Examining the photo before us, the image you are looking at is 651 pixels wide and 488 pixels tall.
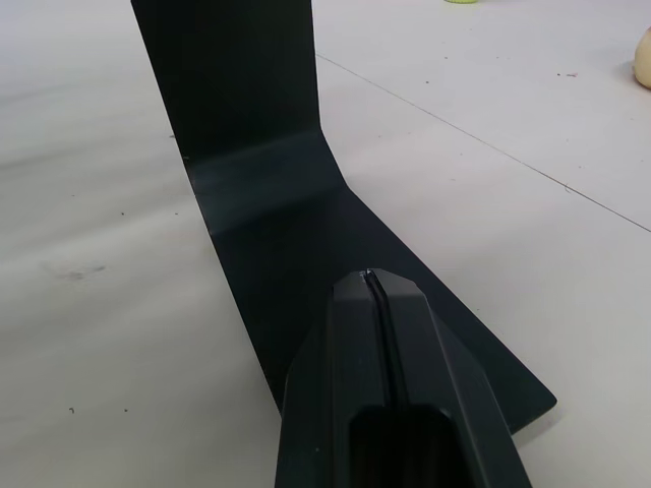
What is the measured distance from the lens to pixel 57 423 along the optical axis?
0.296 feet

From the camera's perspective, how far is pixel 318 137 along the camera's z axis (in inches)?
6.32

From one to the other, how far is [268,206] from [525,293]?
0.09 metres

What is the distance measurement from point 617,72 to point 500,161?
0.15 metres

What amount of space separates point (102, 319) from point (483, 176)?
146 millimetres

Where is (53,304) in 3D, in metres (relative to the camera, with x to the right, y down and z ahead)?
(-0.079, 0.018, 0.116)

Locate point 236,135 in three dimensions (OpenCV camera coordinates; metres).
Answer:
(-0.031, -0.039, 0.143)

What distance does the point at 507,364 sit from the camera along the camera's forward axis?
0.10 metres

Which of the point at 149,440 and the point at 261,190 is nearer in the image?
the point at 149,440

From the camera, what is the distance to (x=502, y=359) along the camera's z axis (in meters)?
0.10

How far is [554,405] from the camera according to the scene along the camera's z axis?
0.301 feet

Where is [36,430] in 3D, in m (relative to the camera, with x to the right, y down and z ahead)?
(-0.065, 0.042, 0.090)

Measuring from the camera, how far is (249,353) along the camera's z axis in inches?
4.05

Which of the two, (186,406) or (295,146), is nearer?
(186,406)

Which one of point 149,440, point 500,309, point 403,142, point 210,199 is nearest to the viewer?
point 149,440

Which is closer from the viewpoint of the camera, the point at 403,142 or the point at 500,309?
the point at 500,309

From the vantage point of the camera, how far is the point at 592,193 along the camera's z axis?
0.15 m

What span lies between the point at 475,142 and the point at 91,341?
170mm

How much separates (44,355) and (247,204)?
7.4 cm

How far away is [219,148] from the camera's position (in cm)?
14.4

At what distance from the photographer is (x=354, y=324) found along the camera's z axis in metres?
0.07

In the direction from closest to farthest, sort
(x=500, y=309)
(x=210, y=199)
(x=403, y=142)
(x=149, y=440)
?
(x=149, y=440)
(x=500, y=309)
(x=210, y=199)
(x=403, y=142)

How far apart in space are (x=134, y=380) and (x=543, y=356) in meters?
0.10
